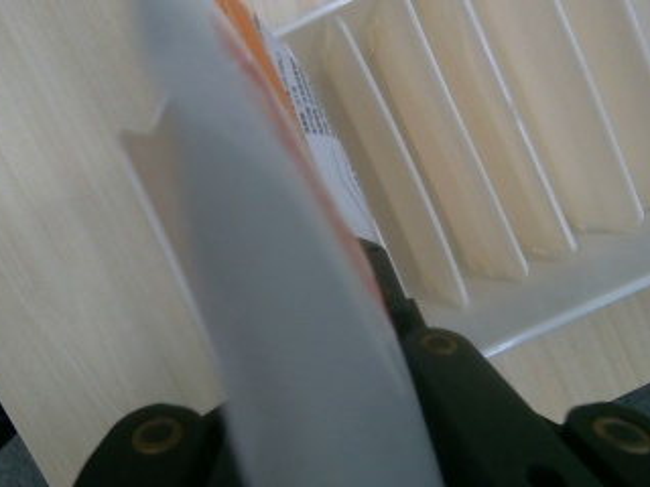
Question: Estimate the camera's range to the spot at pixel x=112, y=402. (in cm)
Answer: 24

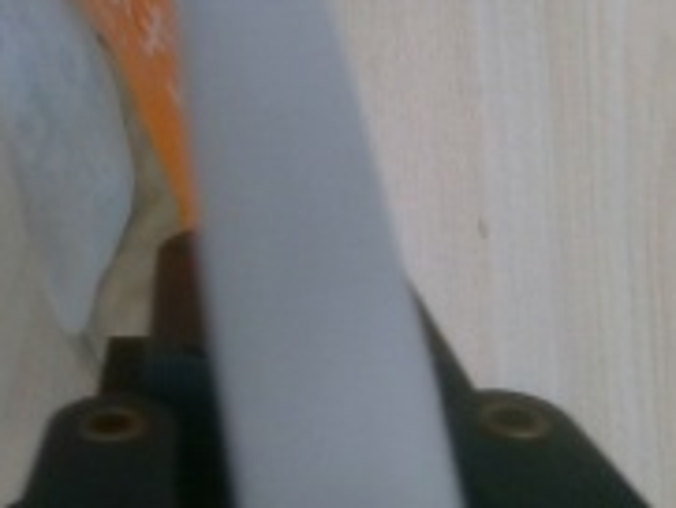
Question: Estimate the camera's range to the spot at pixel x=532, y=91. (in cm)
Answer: 23

